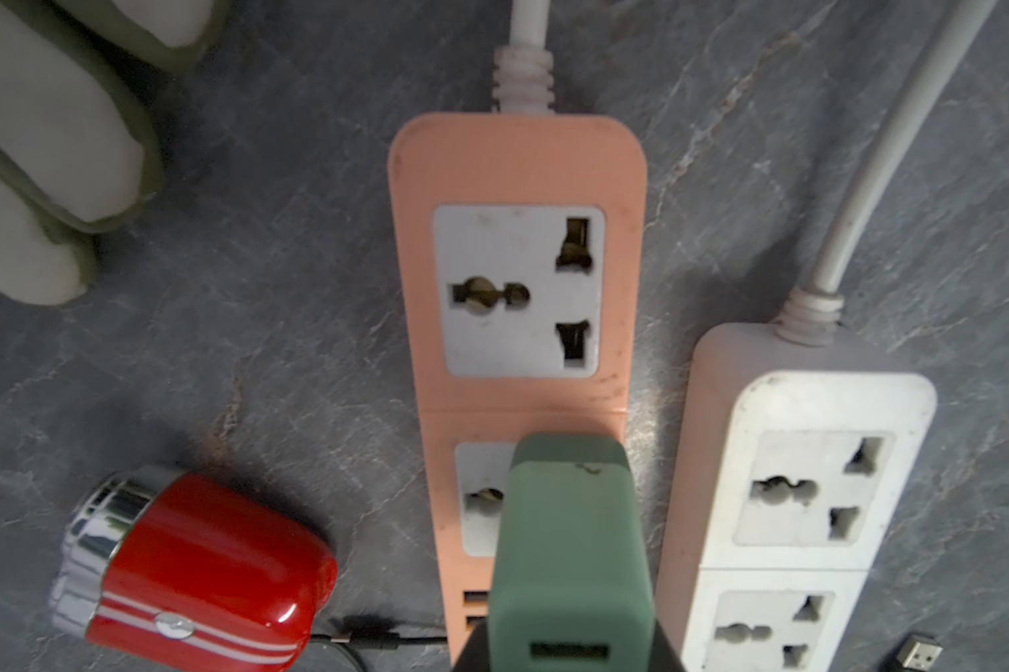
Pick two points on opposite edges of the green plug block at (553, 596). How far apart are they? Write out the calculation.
Real span ≈ 2.5 cm
Opposite edges: (490, 595), (652, 599)
Apparent span = √((652 - 490)² + (599 - 595)²) = 162 px
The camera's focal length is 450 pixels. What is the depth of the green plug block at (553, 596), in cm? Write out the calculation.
Depth = focal length · real span / apparent span = 450 · 2.5 / 162 = 6.9 cm
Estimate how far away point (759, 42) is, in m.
0.10
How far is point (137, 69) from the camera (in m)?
0.10
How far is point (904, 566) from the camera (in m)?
0.17
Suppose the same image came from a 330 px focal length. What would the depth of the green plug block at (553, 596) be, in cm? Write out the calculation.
Depth = focal length · real span / apparent span = 330 · 2.5 / 162 = 5.1 cm
